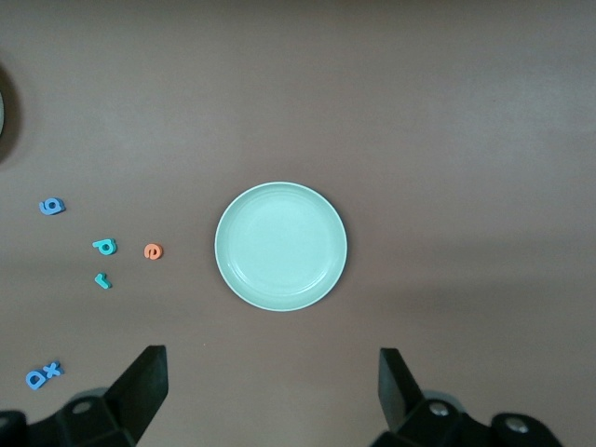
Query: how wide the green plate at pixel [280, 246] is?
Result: 20.1cm.
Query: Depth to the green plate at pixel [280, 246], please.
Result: 56.2cm.
